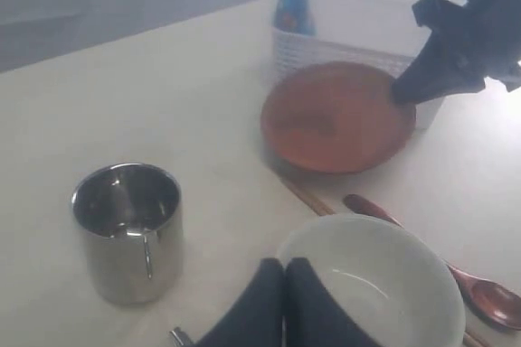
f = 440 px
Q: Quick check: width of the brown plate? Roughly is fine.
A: 0.15 metres
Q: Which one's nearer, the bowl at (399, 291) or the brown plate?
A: the bowl
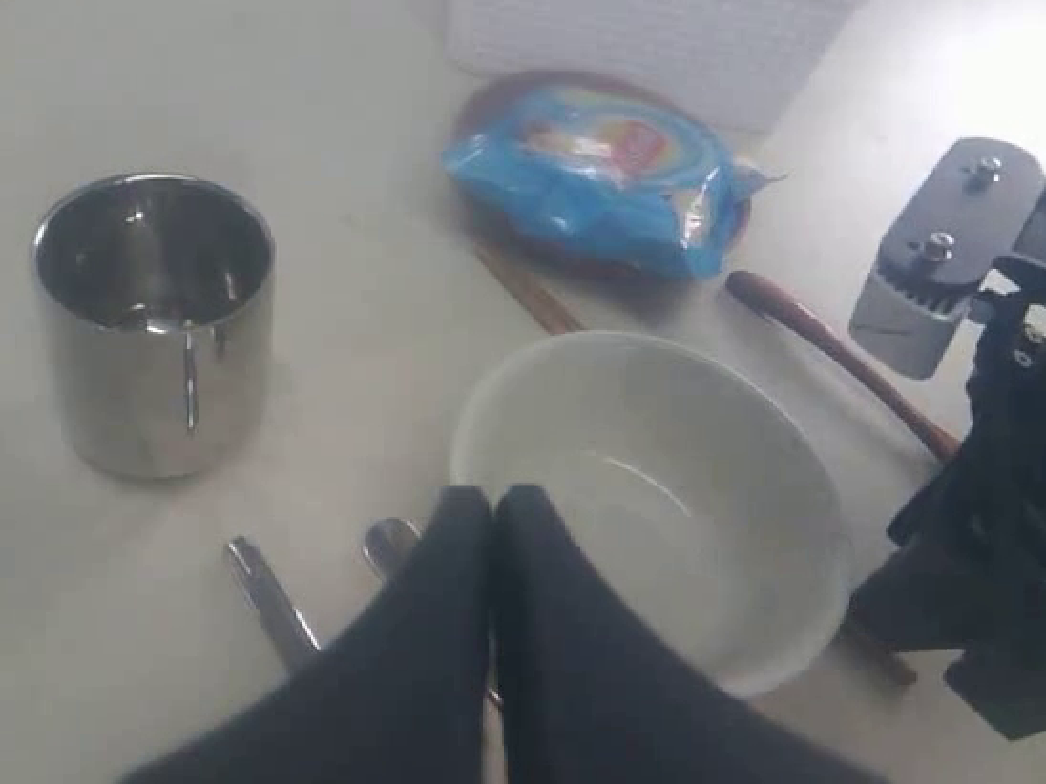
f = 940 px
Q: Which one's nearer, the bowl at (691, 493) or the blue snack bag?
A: the bowl
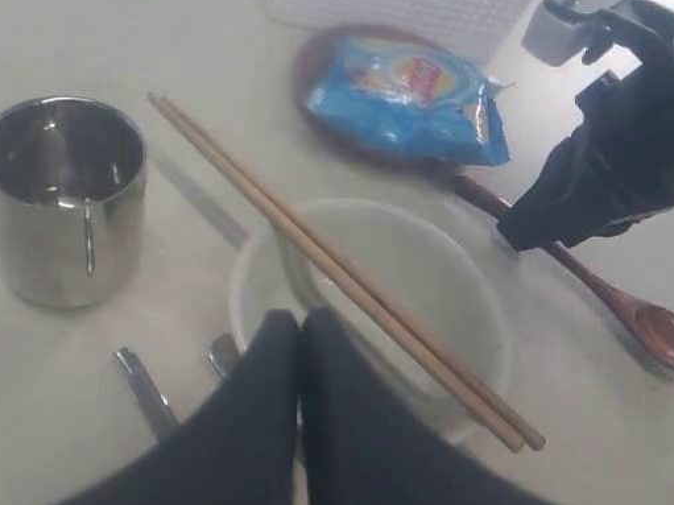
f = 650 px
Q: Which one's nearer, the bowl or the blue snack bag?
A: the bowl
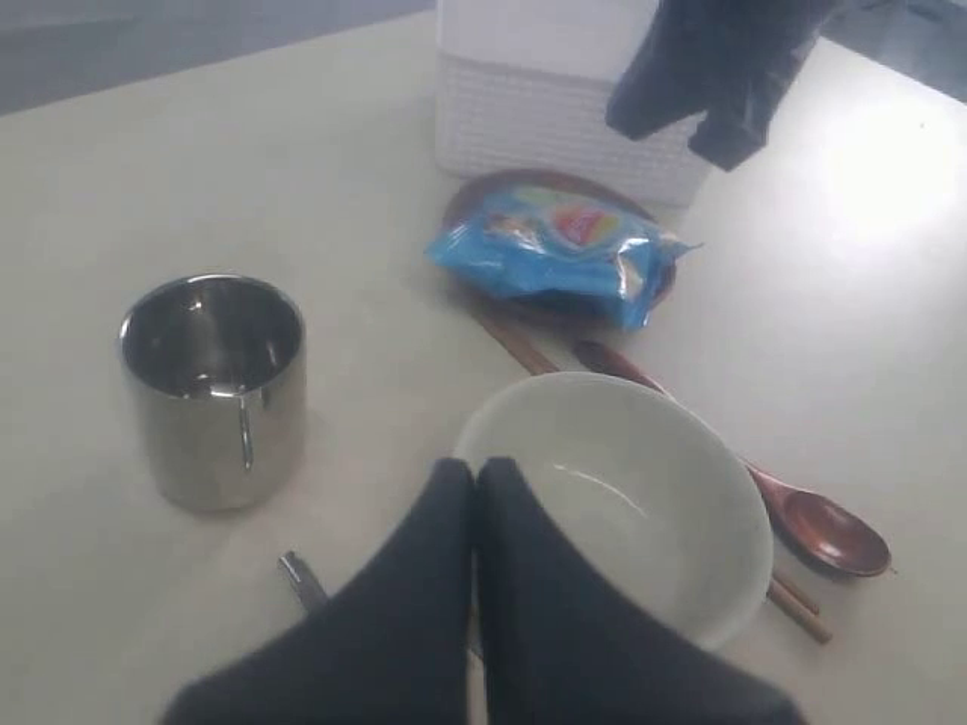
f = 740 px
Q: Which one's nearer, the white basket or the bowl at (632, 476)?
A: the bowl
